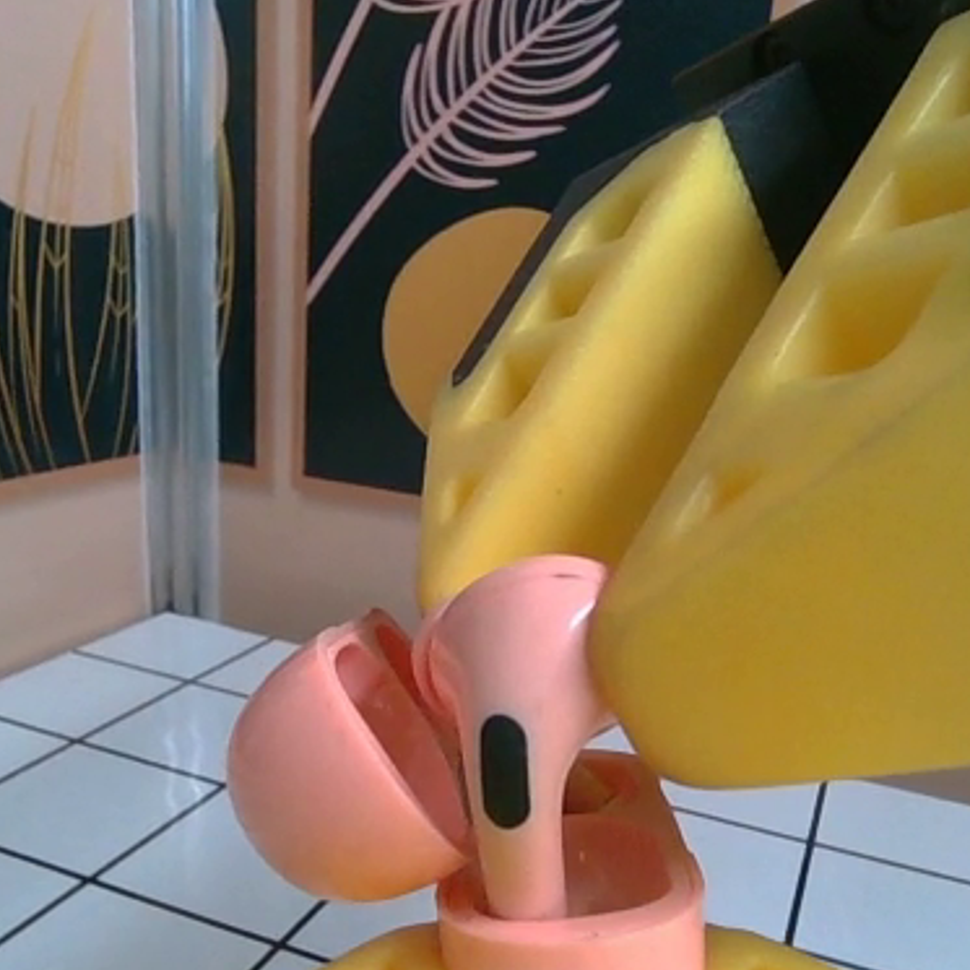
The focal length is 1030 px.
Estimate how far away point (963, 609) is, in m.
0.065
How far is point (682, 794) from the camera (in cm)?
59.1
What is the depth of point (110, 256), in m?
0.720
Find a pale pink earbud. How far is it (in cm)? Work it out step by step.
Location: (500, 667)
Endpoints: (506, 567), (525, 920)
Span in the image = sqrt((525 - 506)**2 + (920 - 567)**2) = 354 px
Real span ~ 2.6 cm
Depth = focal length * real span / span in the image = 1030 * 2.6 / 354 = 7.6 cm
